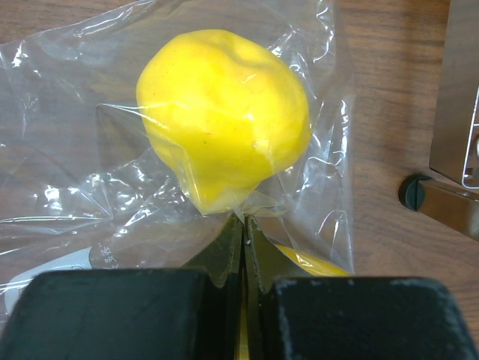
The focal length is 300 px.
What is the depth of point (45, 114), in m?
0.164
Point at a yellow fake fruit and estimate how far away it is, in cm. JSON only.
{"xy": [225, 115], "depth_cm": 12.6}
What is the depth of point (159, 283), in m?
0.033
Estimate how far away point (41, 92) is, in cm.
16.1
